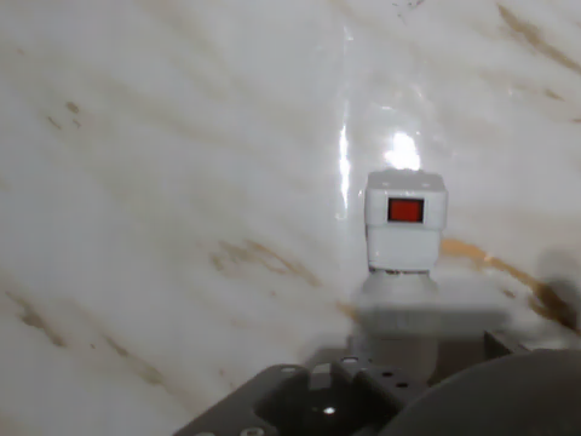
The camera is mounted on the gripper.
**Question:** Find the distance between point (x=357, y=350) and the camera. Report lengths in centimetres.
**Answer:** 35.5 centimeters.

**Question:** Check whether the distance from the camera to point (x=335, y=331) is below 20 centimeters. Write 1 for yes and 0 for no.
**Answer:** 0

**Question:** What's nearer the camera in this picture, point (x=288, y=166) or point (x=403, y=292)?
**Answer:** Point (x=403, y=292).

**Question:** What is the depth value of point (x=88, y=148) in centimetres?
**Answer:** 38.8 centimeters.

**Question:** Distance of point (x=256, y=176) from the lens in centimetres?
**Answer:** 37.1 centimeters.

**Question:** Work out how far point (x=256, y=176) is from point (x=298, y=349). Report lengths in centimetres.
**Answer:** 11.8 centimeters.

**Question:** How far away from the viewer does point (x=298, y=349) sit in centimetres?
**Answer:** 36.0 centimeters.

